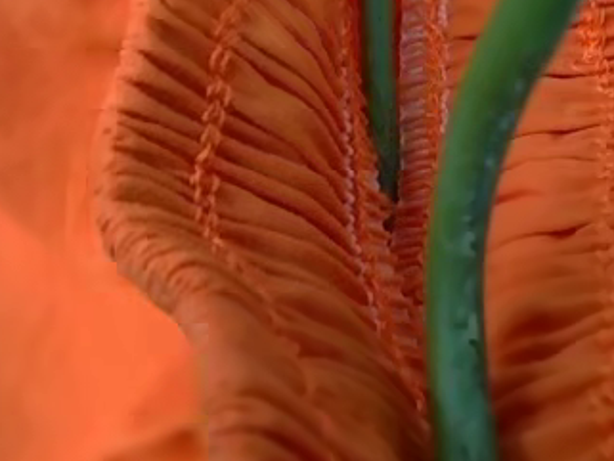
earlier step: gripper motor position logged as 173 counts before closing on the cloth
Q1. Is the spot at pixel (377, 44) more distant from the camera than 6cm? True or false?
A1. true

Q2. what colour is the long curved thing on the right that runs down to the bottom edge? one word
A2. green

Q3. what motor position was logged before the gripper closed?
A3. 173 counts

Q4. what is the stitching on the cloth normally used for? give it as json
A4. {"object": "stitching", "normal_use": "holding fabric together or gathering it into folds"}

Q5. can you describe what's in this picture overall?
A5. it's a close-up of orange fabric gathered into lots of small puckers, with rows of chain-like stitching running through it. two smooth green curved pieces, probably the gripper's fingers, come in from the top, and the one on the right reaches all the way down the frame. the left side is a smoother, blurry stretch of orange.

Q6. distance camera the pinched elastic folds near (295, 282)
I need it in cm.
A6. 11.4cm

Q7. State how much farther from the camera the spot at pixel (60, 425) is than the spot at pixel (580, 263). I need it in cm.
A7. 5.6cm

